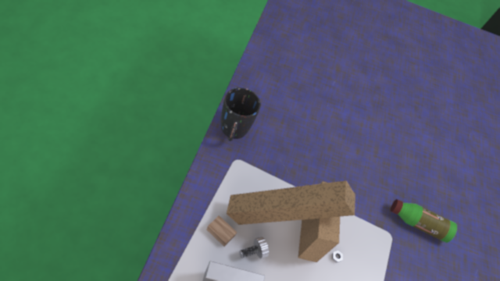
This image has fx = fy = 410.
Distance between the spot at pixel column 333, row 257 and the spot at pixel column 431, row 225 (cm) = 23.0
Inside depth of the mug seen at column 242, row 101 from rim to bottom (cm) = 9.1
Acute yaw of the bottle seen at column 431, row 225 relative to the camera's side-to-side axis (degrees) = 23
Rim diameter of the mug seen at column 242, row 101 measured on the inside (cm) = 7.3
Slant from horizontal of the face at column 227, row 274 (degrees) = 0
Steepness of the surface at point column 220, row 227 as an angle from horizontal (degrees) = 0
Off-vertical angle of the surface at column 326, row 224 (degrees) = 90
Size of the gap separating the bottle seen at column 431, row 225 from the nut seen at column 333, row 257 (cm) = 15.8
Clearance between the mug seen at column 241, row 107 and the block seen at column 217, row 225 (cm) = 16.6
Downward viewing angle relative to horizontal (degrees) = 54
